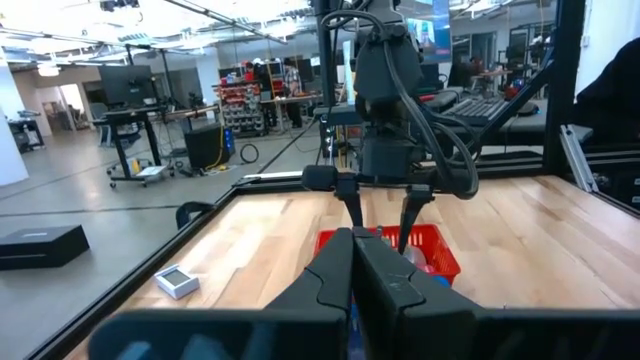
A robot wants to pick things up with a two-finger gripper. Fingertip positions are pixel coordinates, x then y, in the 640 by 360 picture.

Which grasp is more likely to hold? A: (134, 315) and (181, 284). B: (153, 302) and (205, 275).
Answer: B

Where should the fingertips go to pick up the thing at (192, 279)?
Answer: [[153, 299], [197, 272]]

